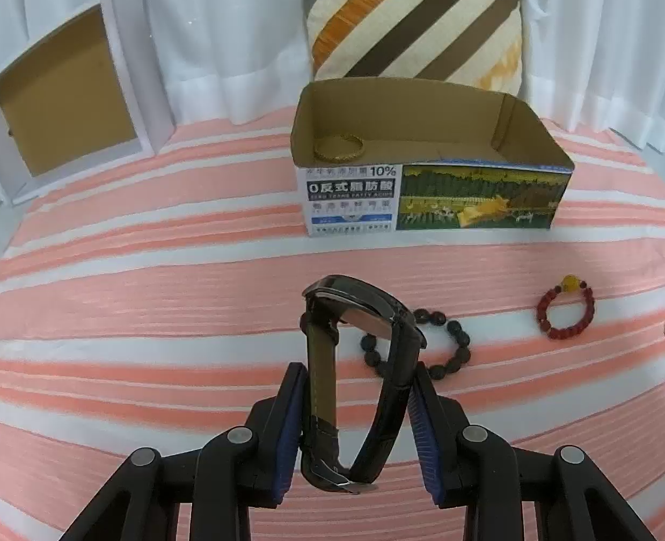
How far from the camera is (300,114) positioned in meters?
0.330

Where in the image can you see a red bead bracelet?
(567,309)

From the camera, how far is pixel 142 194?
1.326 feet

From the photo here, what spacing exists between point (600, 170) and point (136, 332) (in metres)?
0.691

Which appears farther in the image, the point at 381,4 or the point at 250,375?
the point at 381,4

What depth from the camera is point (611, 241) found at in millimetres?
299

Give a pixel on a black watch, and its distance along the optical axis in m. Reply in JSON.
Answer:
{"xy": [358, 355], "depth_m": 0.234}

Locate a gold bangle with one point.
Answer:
[338,147]

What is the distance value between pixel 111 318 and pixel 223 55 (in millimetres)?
422

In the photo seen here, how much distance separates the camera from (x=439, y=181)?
0.882ft

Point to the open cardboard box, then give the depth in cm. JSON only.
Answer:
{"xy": [432, 188], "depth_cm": 27.6}

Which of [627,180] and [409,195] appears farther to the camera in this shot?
[627,180]

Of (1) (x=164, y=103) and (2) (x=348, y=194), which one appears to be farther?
(1) (x=164, y=103)

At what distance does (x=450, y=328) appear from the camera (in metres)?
0.236

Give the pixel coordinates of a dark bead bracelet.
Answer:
(461,340)

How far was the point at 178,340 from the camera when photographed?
0.250 metres

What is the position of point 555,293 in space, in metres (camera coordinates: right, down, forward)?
(0.198, 0.019, 0.247)

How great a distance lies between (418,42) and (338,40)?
120 millimetres

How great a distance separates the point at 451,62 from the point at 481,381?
467 mm

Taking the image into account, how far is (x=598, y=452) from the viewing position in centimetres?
15.7

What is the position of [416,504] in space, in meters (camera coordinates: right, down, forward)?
(0.049, 0.142, 0.160)

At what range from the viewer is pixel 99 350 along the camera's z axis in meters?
0.245
